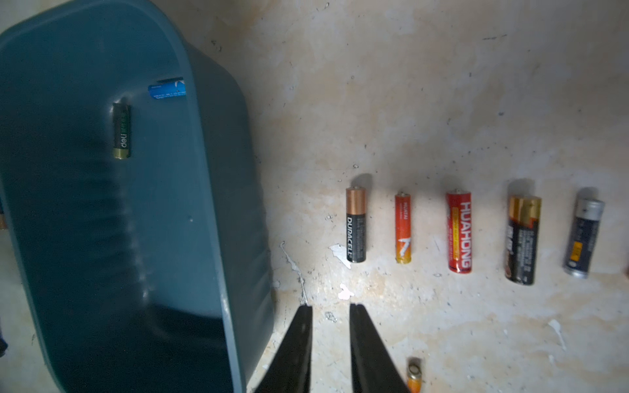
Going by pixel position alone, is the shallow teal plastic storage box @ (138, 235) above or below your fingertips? In the image, the shallow teal plastic storage box @ (138, 235) is above the fingertips.
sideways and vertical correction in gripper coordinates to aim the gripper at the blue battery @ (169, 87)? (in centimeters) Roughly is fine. Aligning the claw with the blue battery @ (169, 87) in the gripper's own frame takes 12 cm to the left and 8 cm up.
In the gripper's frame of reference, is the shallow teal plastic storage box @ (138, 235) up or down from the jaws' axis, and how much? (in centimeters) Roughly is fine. The gripper's vertical error to the shallow teal plastic storage box @ (138, 235), expressed in its own frame, is 4 cm down.
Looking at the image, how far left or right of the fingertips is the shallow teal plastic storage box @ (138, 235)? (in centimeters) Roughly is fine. Roughly 18 cm to the left.
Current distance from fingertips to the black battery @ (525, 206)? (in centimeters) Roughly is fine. Around 12 cm, I'd say.
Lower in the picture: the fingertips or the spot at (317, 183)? In the picture, the fingertips appear lower than the spot at (317, 183).
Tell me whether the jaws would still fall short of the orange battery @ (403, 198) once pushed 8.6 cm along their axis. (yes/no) No
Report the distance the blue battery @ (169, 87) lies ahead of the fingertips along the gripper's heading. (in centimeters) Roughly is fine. 12 cm.
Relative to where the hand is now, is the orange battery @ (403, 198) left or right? Going by the photo, right.
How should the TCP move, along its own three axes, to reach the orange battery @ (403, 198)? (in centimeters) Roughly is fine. The TCP reaches the orange battery @ (403, 198) after a tool-frame translation of 5 cm to the right, 2 cm up and 6 cm forward.
